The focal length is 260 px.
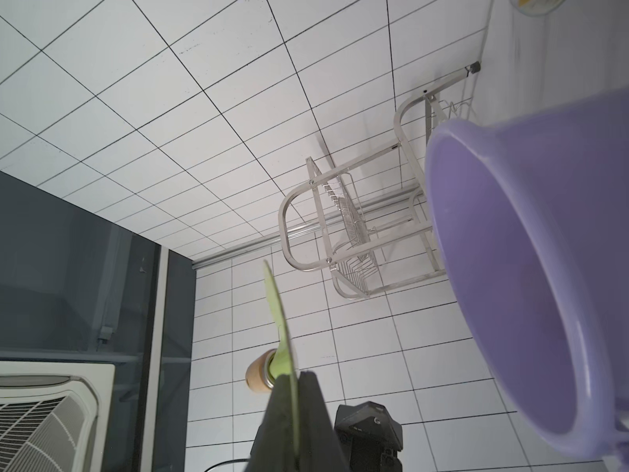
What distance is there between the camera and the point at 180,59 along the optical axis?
0.401 meters

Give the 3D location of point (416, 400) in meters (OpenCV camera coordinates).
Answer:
(0.231, 0.355, 0.630)

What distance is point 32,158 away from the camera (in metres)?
0.479

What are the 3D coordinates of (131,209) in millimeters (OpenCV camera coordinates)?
(-487, -65, 662)

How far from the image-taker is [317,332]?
2.467 feet

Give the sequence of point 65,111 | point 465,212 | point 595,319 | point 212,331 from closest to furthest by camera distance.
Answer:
1. point 595,319
2. point 465,212
3. point 65,111
4. point 212,331

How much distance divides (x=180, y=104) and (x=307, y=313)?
584 millimetres

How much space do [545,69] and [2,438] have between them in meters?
2.046

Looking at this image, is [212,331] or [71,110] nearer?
[71,110]

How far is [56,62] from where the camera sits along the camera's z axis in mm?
362

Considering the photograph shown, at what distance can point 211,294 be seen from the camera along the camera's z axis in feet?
3.005

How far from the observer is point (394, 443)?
9.36 inches

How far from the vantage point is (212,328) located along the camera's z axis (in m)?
0.863

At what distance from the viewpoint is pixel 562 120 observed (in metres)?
0.147

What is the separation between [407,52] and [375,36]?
69mm

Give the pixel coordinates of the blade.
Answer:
(280,318)

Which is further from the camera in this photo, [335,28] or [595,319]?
[335,28]

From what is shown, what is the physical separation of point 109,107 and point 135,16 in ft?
0.522
